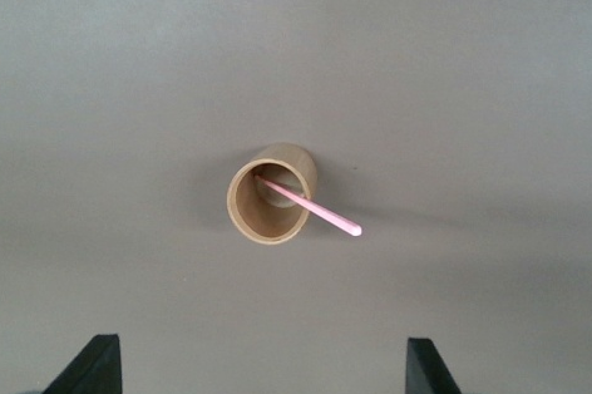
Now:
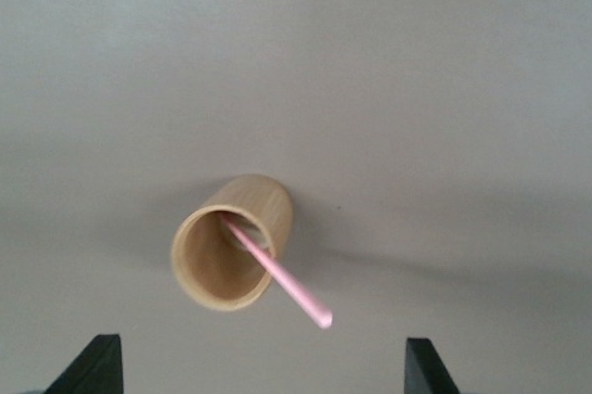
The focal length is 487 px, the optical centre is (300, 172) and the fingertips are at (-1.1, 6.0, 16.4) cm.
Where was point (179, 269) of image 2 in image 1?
[233, 212]
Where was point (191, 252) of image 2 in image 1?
[240, 201]
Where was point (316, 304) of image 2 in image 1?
[347, 221]
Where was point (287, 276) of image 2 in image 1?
[322, 208]
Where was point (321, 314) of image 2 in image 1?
[352, 227]
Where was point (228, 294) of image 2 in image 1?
[271, 234]
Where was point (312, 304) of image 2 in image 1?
[344, 221]
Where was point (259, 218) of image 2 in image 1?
[295, 169]
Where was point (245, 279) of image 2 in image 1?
[282, 224]
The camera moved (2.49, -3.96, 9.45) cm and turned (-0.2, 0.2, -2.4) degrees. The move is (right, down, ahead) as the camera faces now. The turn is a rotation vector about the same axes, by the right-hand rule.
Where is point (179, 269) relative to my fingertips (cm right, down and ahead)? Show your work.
In image 1: (233, 212)
Lens distortion: small
With the camera's turn undone = (233, 212) rotated by (0.2, -0.2, 2.4) degrees = (230, 207)
Disparity in y = 207 - 269 = -62 px
Pixels from centre = 207 - 172 = 35 px
Depth = (focal length × move down - pixels from centre × move ahead) / disparity = (487 × (-3.96) - 35 × 9.45) / (-62) = (-1928.52 - 330.75) / (-62) = -2259.27 / (-62) = 36.4 cm
Right of the camera = (x - centre x) × depth / focal length = (179 - 300) × 36.4 / 487 = -9.0 cm
Down from the camera = (y - centre y) × depth / focal length = (269 - 172) × 36.4 / 487 = 7.3 cm
Offset = (right, down, depth) - fingertips = (-9.0, 7.3, 36.4) - (-1.1, 6.0, 16.4) = (-7.9, 1.3, 20.0) cm
Between the fingers? no
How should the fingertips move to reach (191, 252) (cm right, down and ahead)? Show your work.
In image 1: (240, 201)
Lens distortion: small
With the camera's turn undone = (240, 201) rotated by (0.2, -0.2, 2.4) degrees = (237, 197)
Disparity in y = 197 - 252 = -55 px
Pixels from centre = 197 - 172 = 25 px
Depth = (focal length × move down - pixels from centre × move ahead) / disparity = (487 × (-3.96) - 25 × 9.45) / (-55) = (-1928.52 - 236.25) / (-55) = -2164.77 / (-55) = 39.4 cm
Right of the camera = (x - centre x) × depth / focal length = (191 - 300) × 39.4 / 487 = -8.8 cm
Down from the camera = (y - centre y) × depth / focal length = (252 - 172) × 39.4 / 487 = 6.5 cm
Offset = (right, down, depth) - fingertips = (-8.8, 6.5, 39.4) - (-1.1, 6.0, 16.4) = (-7.7, 0.5, 23.0) cm
Between the fingers? no
